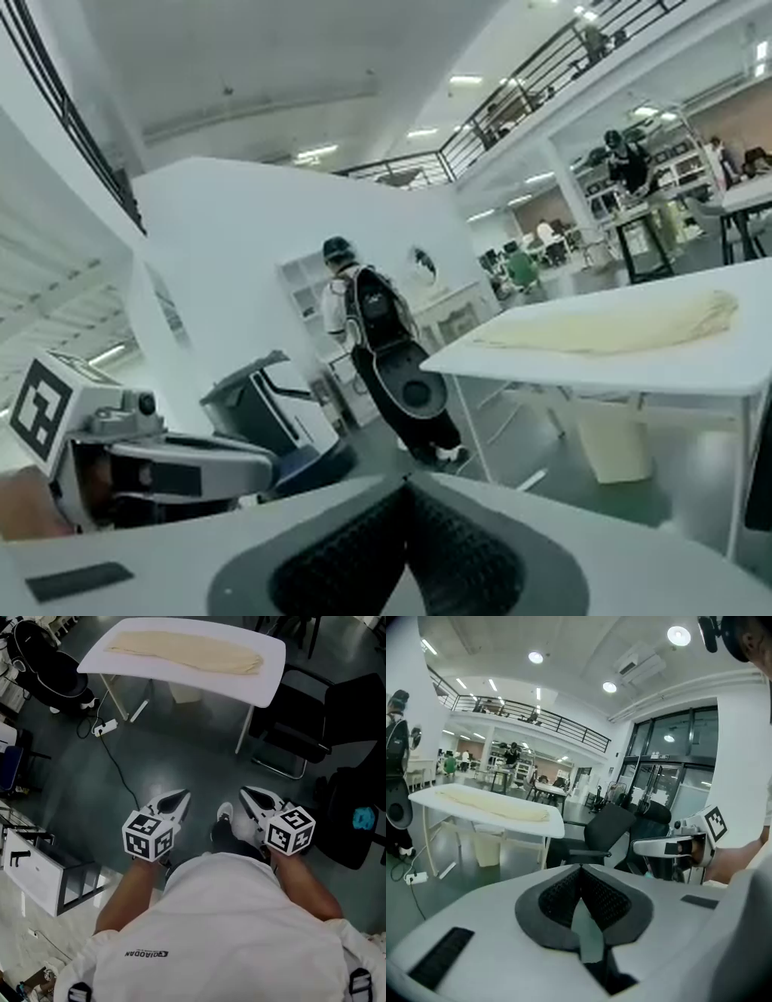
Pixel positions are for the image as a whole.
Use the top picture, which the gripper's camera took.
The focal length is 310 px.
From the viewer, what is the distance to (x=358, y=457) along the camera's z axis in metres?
2.498

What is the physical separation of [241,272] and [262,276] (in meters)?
0.233

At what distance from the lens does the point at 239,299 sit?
3.277 meters

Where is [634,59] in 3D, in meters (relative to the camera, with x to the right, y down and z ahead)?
(3.243, -3.400, 2.823)

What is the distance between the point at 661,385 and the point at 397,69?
8082 millimetres

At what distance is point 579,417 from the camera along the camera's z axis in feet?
3.325

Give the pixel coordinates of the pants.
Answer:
[621, 324]

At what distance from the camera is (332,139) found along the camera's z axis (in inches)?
329.03

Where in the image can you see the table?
[769,353]

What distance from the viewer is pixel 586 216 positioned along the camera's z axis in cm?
445.8

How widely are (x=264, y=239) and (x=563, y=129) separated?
4.916 meters

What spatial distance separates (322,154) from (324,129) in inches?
31.51

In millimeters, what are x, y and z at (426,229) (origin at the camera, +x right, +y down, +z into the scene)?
(585, -1162, 4497)

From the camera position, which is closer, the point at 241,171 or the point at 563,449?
the point at 563,449

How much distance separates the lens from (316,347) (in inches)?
132.61

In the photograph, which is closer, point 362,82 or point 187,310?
point 187,310

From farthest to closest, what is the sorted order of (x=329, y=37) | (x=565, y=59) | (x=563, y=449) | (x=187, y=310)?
(x=329, y=37), (x=565, y=59), (x=187, y=310), (x=563, y=449)

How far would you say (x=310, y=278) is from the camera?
3.462m

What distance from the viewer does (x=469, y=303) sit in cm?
421.8
